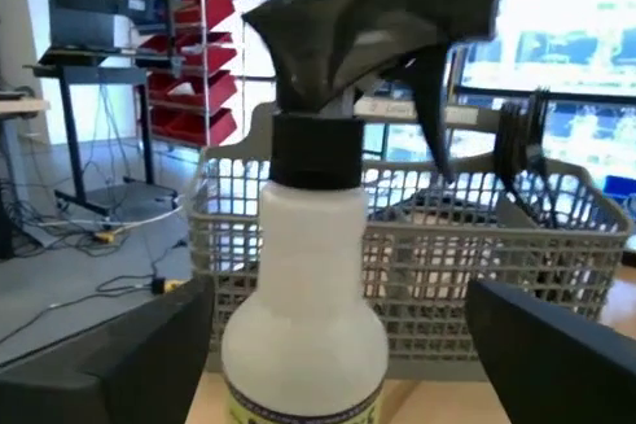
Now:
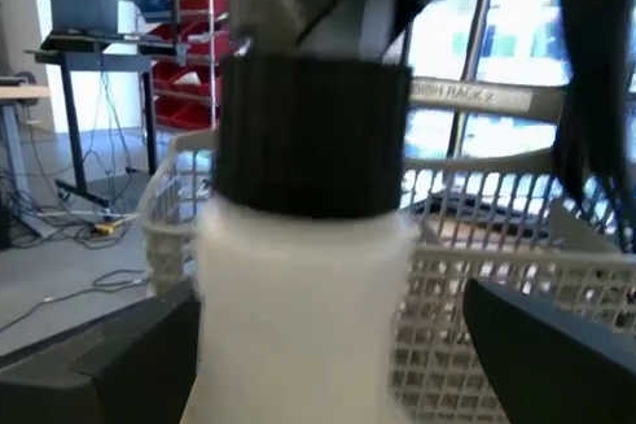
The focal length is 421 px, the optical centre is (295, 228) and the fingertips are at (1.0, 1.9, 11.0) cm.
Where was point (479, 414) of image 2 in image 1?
[444, 355]
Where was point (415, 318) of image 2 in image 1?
[392, 279]
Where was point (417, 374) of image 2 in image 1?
[394, 323]
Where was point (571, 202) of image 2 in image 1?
[511, 194]
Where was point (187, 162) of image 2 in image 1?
[212, 168]
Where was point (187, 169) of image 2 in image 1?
[212, 173]
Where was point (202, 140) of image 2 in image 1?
[225, 154]
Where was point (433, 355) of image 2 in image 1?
[405, 309]
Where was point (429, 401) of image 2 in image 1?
[404, 345]
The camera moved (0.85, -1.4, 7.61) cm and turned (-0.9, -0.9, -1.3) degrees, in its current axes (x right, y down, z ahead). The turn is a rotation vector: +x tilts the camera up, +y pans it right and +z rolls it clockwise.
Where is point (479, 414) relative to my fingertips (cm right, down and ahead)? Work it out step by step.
Same point in image 1: (444, 355)
Lens distortion: small
Corrected for the turn = (444, 355) rotated by (0.9, 0.9, 1.3) degrees = (448, 352)
Shift in y = 352 - 414 = -62 px
Pixels from centre = 352 - 228 = 124 px
Depth = (focal length * move down - pixels from centre * move ahead) / shift = (421 * (-1.4) - 124 * 7.61) / (-62) = (-589.4 - 943.64) / (-62) = -1533.04 / (-62) = 24.7 cm
Right of the camera = (x - centre x) * depth / focal length = (479 - 295) * 24.7 / 421 = 10.8 cm
Down from the camera = (y - centre y) * depth / focal length = (414 - 228) * 24.7 / 421 = 10.9 cm
From the fingertips = (right, down, depth) - fingertips = (10.8, 10.9, 24.7) - (1.0, 1.9, 11.0) = (9.8, 9.0, 13.7) cm
Between the fingers? no
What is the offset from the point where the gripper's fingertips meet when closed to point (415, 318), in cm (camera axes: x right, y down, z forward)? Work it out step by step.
Same point in image 1: (392, 279)
Lens distortion: small
Corrected for the turn = (392, 279) rotated by (0.9, 0.9, 1.3) degrees = (398, 275)
Shift in y = 275 - 318 = -43 px
Pixels from centre = 275 - 228 = 47 px
Depth = (focal length * move down - pixels from centre * move ahead) / shift = (421 * (-1.4) - 47 * 7.61) / (-43) = (-589.4 - 357.67) / (-43) = -947.07 / (-43) = 22.0 cm
Right of the camera = (x - centre x) * depth / focal length = (415 - 295) * 22.0 / 421 = 6.3 cm
Down from the camera = (y - centre y) * depth / focal length = (318 - 228) * 22.0 / 421 = 4.7 cm
From the fingertips = (right, down, depth) - fingertips = (6.3, 4.7, 22.0) - (1.0, 1.9, 11.0) = (5.3, 2.8, 11.0) cm
Between the fingers? no
